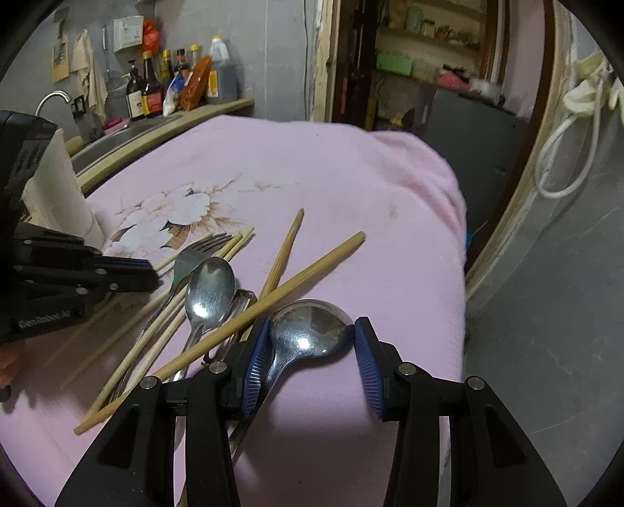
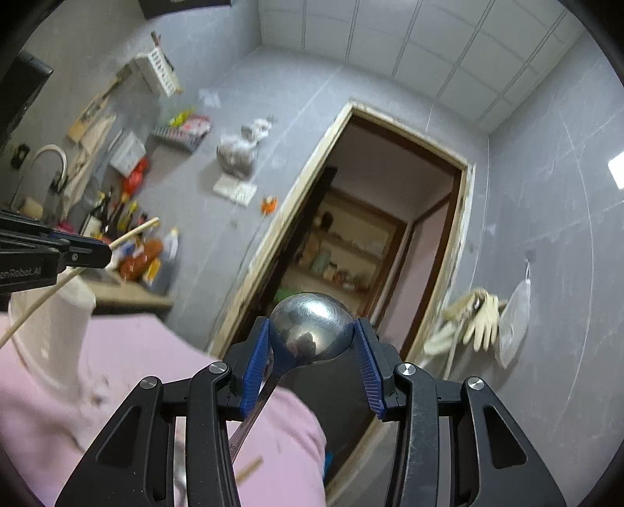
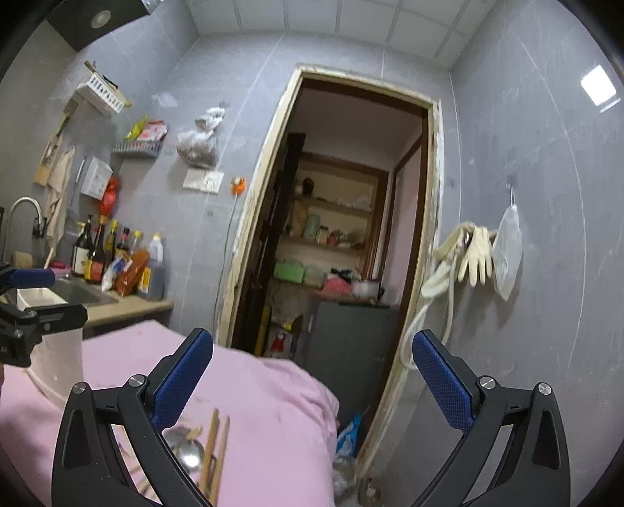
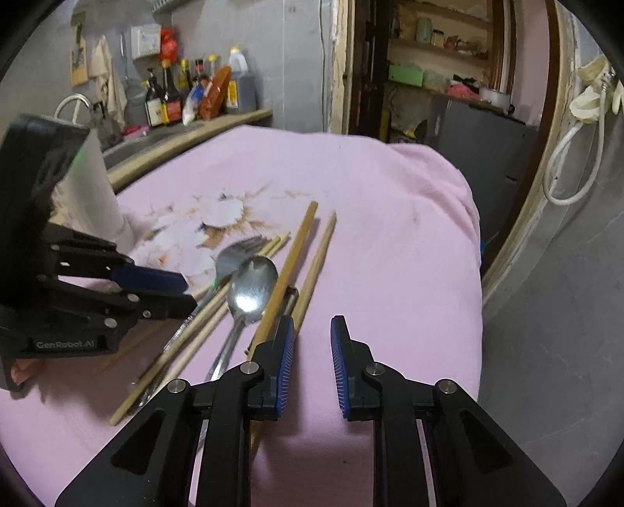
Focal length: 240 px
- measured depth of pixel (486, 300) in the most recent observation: 0.802 meters
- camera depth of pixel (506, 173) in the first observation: 0.764 meters
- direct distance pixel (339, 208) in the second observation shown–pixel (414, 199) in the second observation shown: 0.754 meters
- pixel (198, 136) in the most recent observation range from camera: 0.493 meters
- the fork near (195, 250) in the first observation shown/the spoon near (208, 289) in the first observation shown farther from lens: the fork
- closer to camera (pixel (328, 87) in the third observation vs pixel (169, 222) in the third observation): pixel (169, 222) in the third observation
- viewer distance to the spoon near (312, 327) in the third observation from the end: 0.113 meters
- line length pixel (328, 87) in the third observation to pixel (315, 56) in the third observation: 0.213 meters
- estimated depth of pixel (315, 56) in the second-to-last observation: 0.920 meters
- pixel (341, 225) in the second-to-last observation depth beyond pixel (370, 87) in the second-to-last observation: 1.306 meters
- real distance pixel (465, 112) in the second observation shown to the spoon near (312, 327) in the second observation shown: 1.602 meters
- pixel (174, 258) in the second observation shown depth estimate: 0.781 meters
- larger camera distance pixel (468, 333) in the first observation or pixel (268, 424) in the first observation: pixel (468, 333) in the first observation
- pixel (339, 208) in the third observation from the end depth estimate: 2.357 meters
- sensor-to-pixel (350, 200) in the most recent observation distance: 0.250 meters
